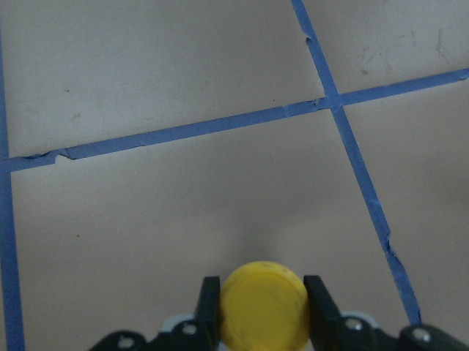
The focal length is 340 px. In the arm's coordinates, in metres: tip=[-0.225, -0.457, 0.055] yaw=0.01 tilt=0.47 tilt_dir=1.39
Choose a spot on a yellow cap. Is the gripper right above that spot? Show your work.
Yellow cap: pixel (264, 306)
Going straight down, the gripper lands at: (261, 297)
Error right in the picture ≈ -0.002 m
Error up in the picture ≈ -0.003 m
Picture right, in the arm's axes = (cos(yaw), sin(yaw)) = (cos(0.01), sin(0.01)) = (1.000, 0.010)
Picture up, in the arm's axes = (-sin(yaw), cos(yaw)) = (-0.010, 1.000)
Move = error right * picture right + error up * picture up = -0.002 * (1.000, 0.010) + (-0.003) * (-0.010, 1.000) = (-0.002, -0.003) m
Target = tip + move = (-0.225, -0.457) + (-0.002, -0.003) = (-0.227, -0.460) m
Distance to move = sqrt((-0.002)^2 + (-0.003)^2) = 0.004 m
Lined up (within 0.02 m)? 0.004 < 0.02, so yes
